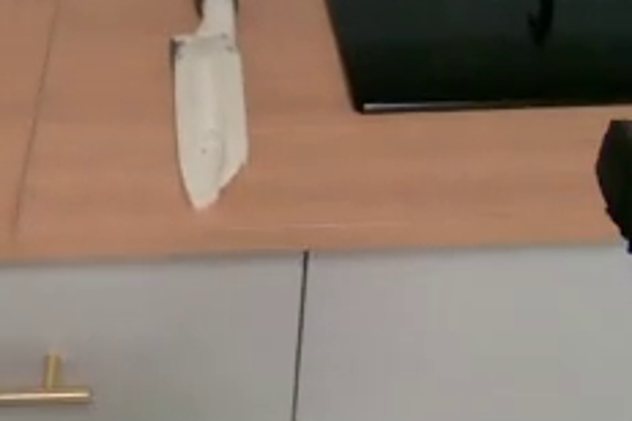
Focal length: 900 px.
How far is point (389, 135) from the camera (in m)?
0.523
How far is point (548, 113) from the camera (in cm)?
53.5
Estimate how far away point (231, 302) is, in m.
0.529
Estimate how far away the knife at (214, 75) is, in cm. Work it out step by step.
Actual size ≈ 4.2 cm
Endpoints: (174, 78), (242, 74)
Size in pixels = √((242 − 174)² + (78 − 74)²) = 68 px
Depth = focal length × actual size ÷ size in pixels = 900 × 4.2 ÷ 68 = 55.6 cm
